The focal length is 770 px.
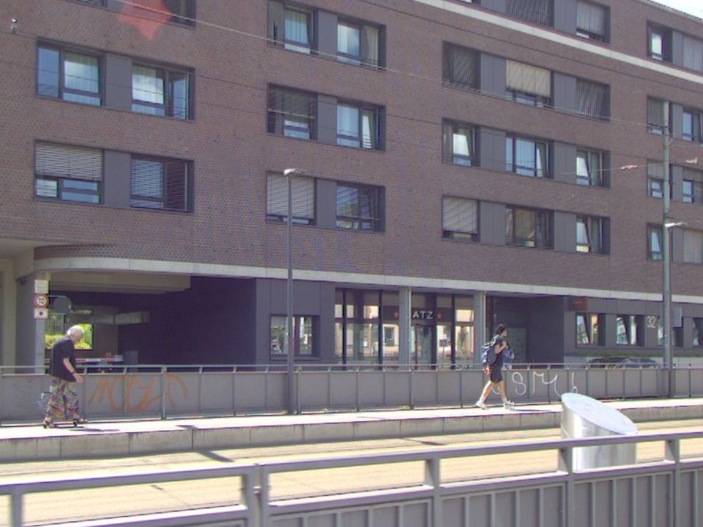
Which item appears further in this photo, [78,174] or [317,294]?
[317,294]

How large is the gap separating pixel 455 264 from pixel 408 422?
1714cm

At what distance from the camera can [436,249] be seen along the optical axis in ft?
99.0

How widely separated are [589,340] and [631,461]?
108 ft

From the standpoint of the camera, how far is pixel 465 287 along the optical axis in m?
33.5

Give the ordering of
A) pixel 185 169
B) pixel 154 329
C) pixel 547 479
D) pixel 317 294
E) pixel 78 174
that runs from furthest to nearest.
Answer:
1. pixel 154 329
2. pixel 317 294
3. pixel 185 169
4. pixel 78 174
5. pixel 547 479

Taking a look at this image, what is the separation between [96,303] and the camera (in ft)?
125

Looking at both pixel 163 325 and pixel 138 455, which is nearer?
pixel 138 455

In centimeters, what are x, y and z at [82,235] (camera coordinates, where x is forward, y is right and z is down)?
(2241, -802, -80)

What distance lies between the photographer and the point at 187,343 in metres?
30.1

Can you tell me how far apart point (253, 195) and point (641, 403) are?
1379 centimetres

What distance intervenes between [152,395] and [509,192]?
72.4 ft

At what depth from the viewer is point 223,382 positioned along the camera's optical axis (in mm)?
14333

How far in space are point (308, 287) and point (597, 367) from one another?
1034 cm

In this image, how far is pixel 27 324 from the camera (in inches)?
942

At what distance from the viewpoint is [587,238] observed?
35668 millimetres

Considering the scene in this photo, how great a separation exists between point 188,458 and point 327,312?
16.8 meters

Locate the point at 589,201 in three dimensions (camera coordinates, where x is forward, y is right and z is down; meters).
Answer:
(35.09, 10.48, -2.57)

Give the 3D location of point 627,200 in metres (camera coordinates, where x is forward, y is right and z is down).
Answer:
(36.86, 12.78, -2.71)

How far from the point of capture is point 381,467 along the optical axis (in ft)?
32.0

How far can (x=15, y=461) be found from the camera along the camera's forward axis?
9695 mm

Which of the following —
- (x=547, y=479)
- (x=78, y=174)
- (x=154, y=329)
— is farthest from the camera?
(x=154, y=329)

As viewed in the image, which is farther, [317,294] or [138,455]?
[317,294]
